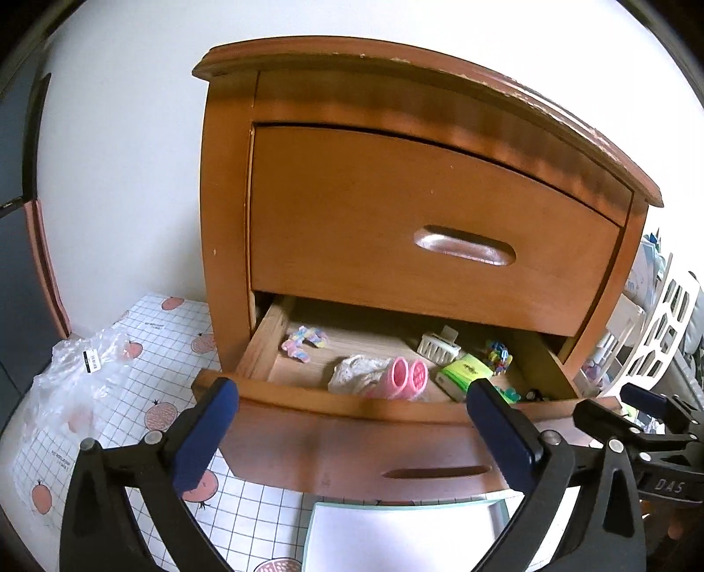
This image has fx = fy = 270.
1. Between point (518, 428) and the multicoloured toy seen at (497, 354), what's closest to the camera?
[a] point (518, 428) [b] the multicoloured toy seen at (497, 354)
[a]
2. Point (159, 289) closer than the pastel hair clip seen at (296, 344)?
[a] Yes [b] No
[b]
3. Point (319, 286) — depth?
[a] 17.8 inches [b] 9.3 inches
[b]
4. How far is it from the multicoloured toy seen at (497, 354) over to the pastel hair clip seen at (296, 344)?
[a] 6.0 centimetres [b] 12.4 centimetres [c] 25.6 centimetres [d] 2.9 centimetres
[c]
